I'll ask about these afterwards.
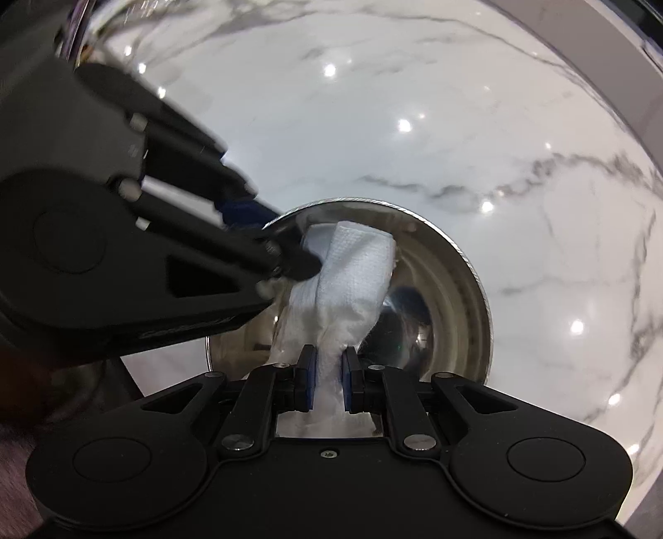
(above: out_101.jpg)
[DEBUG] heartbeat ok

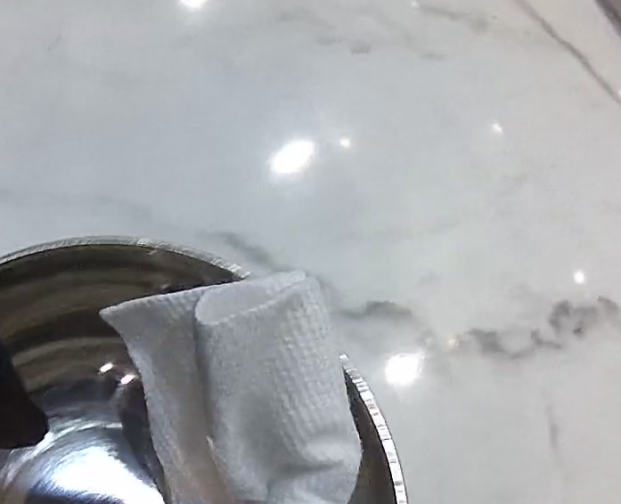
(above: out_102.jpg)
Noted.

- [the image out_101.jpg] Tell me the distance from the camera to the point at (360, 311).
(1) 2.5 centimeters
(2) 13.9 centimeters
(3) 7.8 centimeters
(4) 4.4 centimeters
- (2)
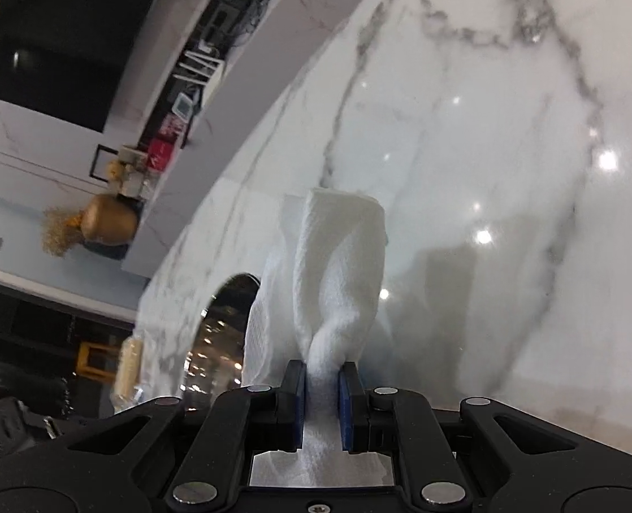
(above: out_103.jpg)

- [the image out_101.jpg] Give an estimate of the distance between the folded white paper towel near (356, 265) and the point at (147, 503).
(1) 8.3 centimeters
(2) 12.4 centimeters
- (2)
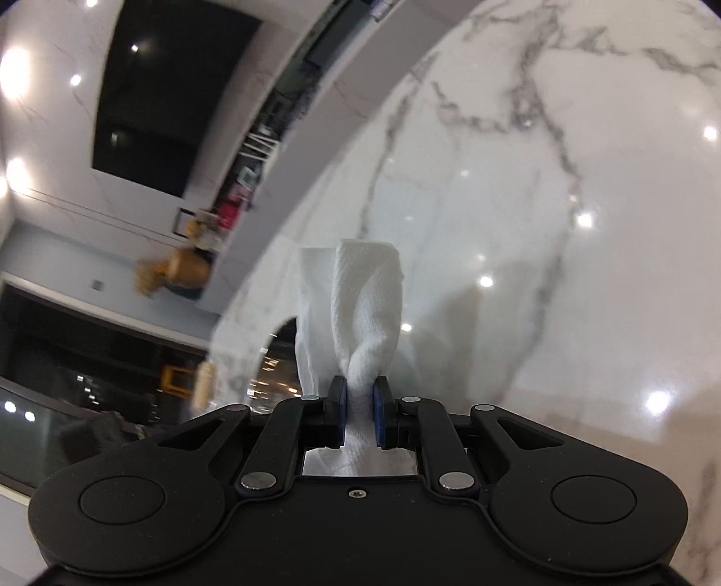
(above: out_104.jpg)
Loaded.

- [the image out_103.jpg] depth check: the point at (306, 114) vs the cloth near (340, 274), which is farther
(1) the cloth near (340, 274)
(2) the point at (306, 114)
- (2)
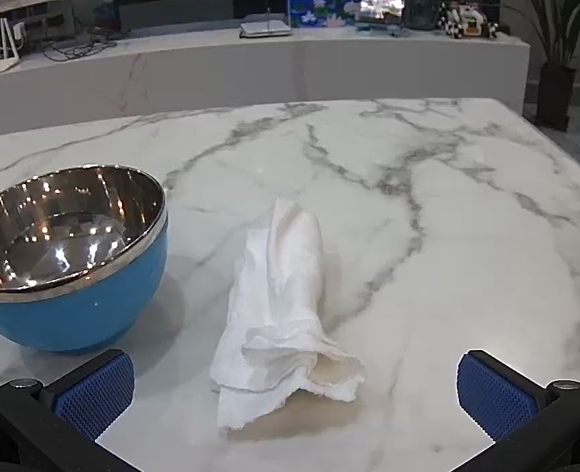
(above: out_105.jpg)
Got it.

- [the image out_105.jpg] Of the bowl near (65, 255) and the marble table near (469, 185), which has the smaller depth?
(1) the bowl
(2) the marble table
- (1)
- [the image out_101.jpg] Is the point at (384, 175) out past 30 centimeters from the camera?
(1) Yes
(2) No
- (2)
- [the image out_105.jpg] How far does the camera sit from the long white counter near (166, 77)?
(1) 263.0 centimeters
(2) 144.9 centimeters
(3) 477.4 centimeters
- (2)
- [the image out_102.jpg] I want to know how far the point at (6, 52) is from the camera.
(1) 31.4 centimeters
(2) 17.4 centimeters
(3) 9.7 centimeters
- (2)
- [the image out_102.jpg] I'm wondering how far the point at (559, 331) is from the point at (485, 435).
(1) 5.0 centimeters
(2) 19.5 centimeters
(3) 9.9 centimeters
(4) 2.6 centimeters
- (1)
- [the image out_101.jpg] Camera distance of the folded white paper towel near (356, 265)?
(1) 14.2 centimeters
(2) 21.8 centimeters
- (1)
